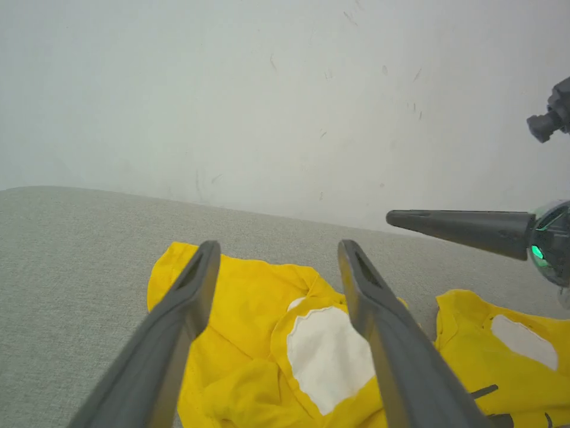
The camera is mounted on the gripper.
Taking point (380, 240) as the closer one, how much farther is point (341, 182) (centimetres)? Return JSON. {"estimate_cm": 16.5}
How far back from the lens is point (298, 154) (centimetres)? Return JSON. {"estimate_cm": 59.4}
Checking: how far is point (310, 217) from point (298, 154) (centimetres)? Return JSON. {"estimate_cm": 14.9}
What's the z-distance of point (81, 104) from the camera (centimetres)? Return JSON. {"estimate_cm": 53.2}
